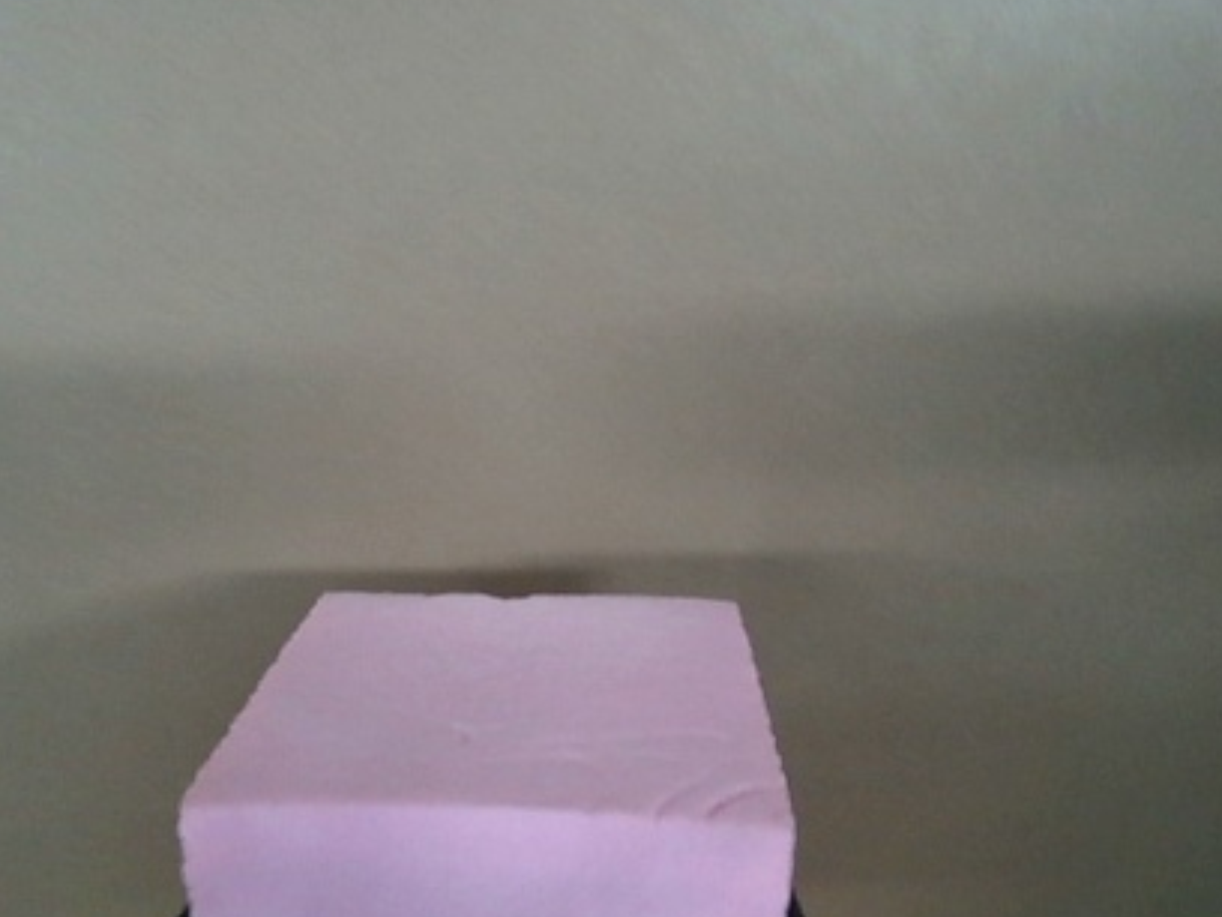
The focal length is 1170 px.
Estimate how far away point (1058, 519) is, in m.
0.22
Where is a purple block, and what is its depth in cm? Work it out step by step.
Pixel: (492, 831)
Opposite edges: (190, 896), (786, 896)
Size in the image = 786 - 190 = 596 px
Physical size ~ 6.1 cm
Depth = focal length * physical size / size in the image = 1170 * 6.1 / 596 = 12.0 cm
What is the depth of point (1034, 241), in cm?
20.5
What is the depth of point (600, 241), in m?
0.20
